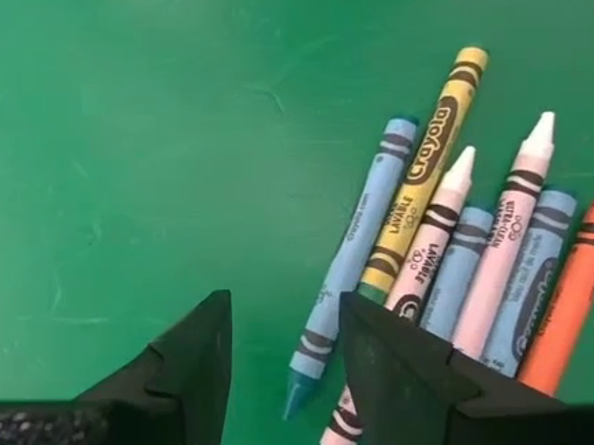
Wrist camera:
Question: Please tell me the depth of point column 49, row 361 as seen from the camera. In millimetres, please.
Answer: 126

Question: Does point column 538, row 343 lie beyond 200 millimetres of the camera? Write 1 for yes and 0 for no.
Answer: 0

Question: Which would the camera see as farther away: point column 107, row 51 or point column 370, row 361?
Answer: point column 107, row 51

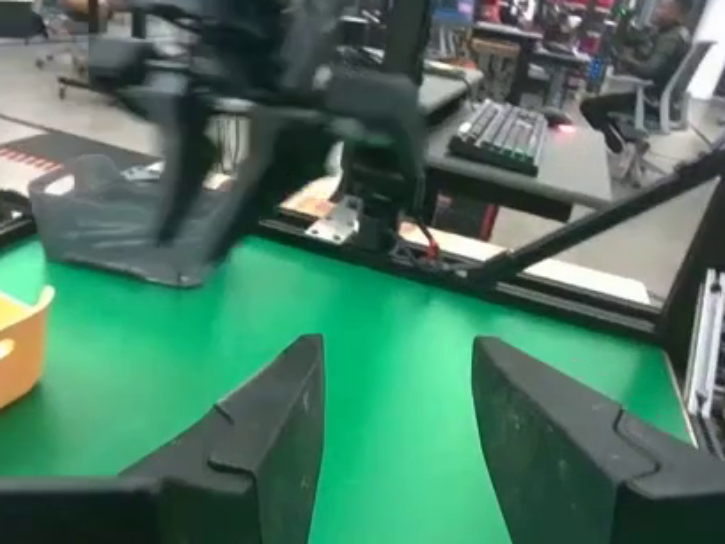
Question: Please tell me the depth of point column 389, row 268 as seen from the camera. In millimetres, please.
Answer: 702

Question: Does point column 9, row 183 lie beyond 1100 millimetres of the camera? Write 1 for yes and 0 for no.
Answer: 1

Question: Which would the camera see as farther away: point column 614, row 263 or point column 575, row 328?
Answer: point column 614, row 263

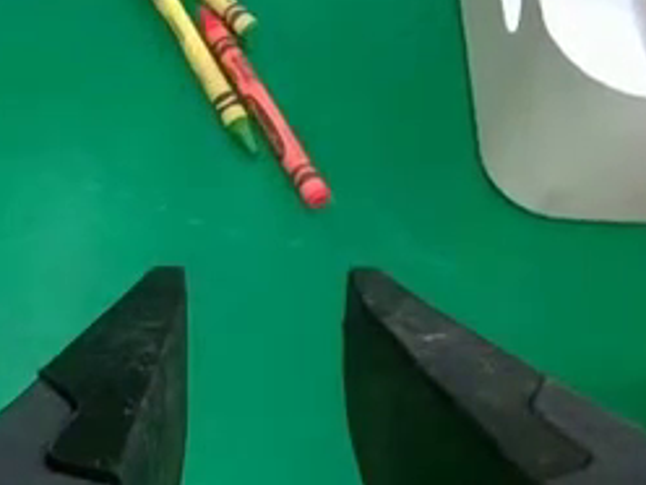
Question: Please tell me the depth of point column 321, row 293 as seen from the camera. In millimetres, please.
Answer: 276

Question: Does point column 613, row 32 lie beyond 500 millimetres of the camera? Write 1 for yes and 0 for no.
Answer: 0

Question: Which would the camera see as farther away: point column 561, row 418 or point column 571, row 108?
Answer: point column 571, row 108

